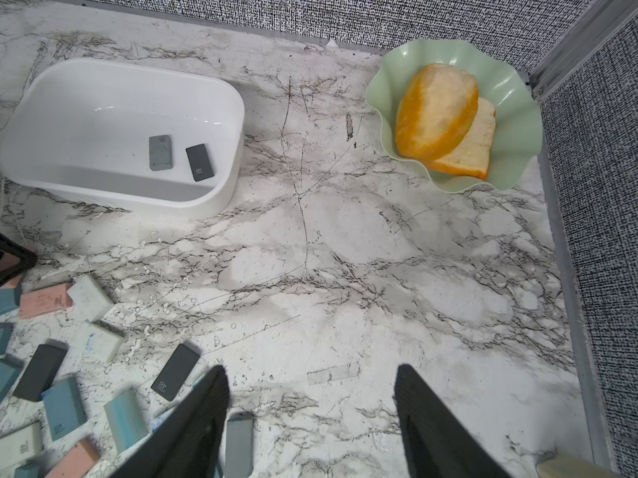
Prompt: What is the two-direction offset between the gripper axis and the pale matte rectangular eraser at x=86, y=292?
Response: In the end effector's frame, pointing the fingers straight at the pale matte rectangular eraser at x=86, y=292 calls for a shift of 25.1cm left and 9.9cm down.

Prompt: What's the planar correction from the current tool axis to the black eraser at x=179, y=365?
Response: To line the gripper up with the black eraser at x=179, y=365 in its own frame, it should move 14.1cm left and 15.2cm down.

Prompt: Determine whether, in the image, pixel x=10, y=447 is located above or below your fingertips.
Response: In the image, pixel x=10, y=447 is below the fingertips.

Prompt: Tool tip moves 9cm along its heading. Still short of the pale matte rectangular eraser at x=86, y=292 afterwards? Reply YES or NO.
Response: YES

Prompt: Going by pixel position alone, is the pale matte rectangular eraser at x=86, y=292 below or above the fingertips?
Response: In the photo, the pale matte rectangular eraser at x=86, y=292 is above the fingertips.

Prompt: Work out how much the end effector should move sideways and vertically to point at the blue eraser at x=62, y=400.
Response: Lining up the fingers on the blue eraser at x=62, y=400 means moving them 24.5cm left and 16.5cm down.

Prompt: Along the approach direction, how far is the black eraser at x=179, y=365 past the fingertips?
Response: Measured along the approach axis, the fingertips are short of the black eraser at x=179, y=365 by 12.7cm.

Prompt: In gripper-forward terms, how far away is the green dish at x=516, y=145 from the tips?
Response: Ignoring sideways offset, the green dish at x=516, y=145 is ahead of the fingertips along the tool axis by 29.8cm.

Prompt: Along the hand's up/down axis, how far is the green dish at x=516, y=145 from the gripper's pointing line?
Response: In the tool frame, the up-or-down offset from the tool line to the green dish at x=516, y=145 is 2.6cm up.

